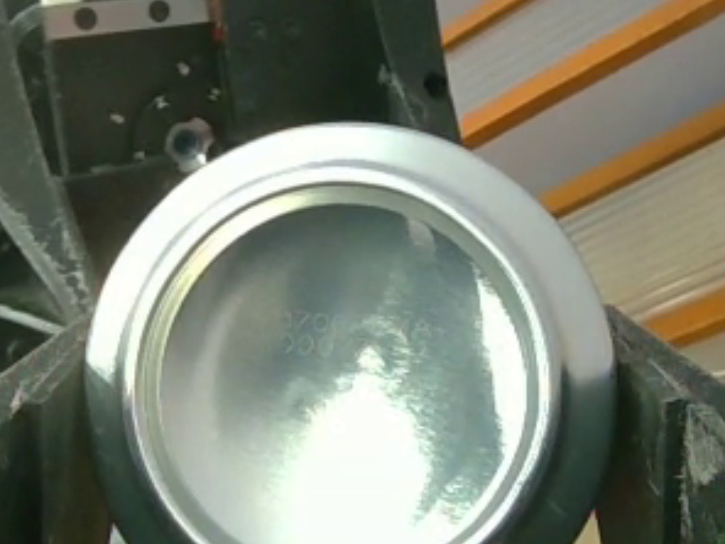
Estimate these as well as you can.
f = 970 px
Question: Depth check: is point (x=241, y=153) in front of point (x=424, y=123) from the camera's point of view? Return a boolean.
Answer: true

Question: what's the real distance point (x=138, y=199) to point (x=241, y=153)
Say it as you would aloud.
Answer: six inches

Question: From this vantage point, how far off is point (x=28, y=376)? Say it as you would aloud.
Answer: four inches

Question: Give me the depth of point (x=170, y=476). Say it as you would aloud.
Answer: four inches

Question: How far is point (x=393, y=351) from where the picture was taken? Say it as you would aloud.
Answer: five inches

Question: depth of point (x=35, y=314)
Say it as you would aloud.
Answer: nine inches

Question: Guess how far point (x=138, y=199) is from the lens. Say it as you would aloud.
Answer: ten inches

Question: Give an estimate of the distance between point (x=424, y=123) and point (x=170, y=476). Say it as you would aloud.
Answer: seven inches

